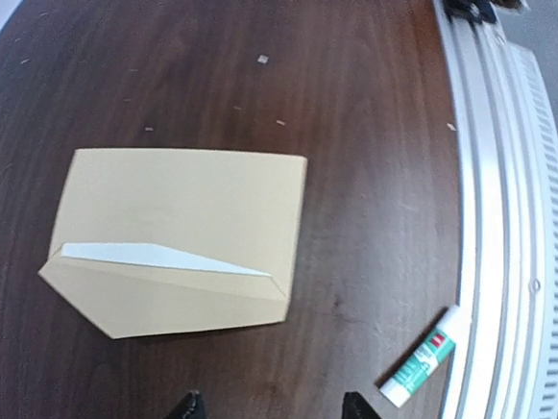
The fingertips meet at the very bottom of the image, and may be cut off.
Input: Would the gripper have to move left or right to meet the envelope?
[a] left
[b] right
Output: a
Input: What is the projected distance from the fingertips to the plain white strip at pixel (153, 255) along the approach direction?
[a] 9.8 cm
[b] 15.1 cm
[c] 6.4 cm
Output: b
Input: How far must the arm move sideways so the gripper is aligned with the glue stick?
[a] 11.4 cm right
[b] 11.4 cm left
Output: a
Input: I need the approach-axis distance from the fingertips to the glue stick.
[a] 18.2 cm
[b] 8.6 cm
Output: b
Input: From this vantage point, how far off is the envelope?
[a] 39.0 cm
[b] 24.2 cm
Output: b
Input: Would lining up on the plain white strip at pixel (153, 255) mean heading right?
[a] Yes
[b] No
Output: b
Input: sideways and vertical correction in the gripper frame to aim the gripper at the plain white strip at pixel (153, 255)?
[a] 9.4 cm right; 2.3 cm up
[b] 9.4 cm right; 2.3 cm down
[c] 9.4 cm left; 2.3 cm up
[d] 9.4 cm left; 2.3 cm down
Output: d
